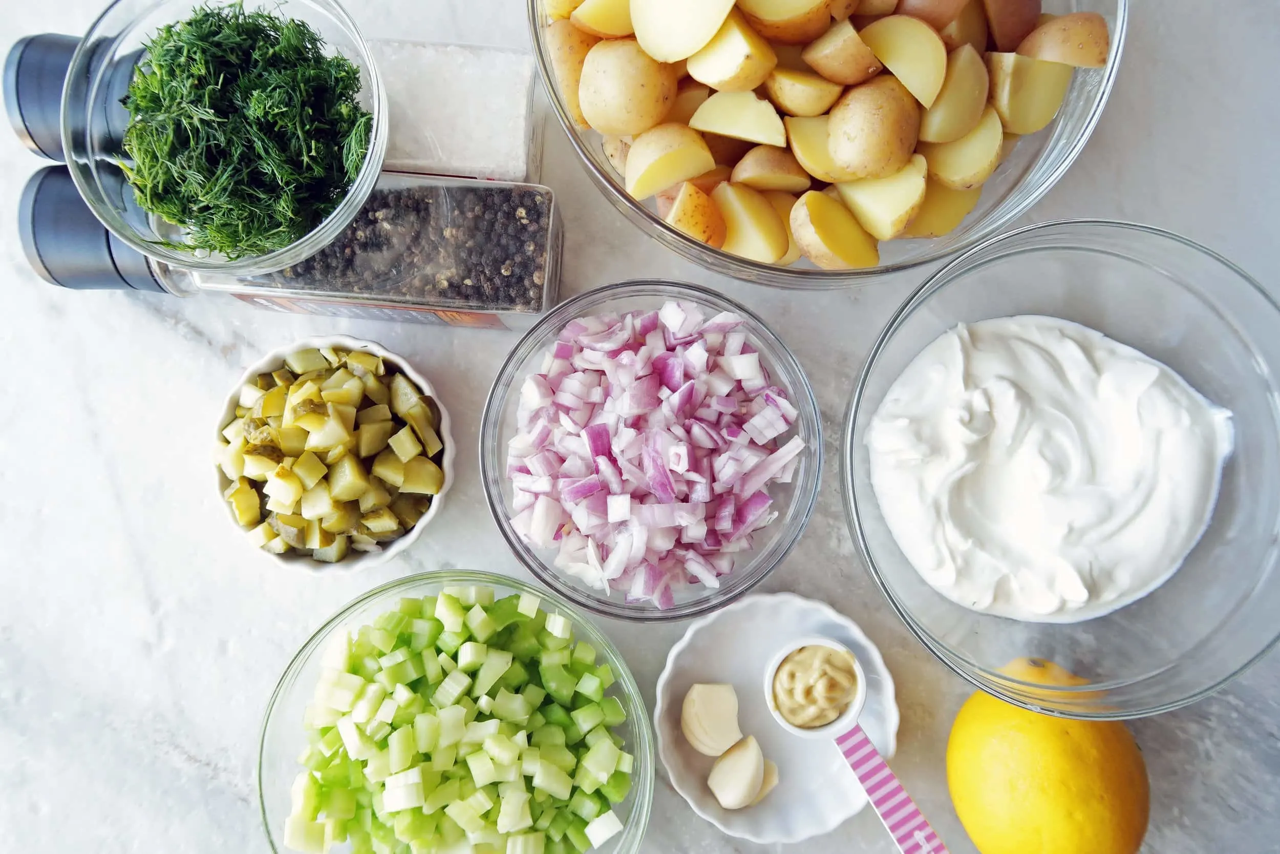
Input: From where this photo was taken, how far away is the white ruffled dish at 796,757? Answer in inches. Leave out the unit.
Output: 13.1
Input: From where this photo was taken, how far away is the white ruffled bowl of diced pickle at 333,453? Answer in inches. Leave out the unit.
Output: 12.1
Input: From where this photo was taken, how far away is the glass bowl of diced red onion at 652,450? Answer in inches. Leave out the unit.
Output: 11.5
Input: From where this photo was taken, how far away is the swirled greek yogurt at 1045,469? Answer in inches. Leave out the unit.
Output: 11.0
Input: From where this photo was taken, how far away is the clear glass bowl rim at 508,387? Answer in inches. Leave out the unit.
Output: 12.8
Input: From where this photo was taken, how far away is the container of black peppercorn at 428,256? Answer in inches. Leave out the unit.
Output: 11.9
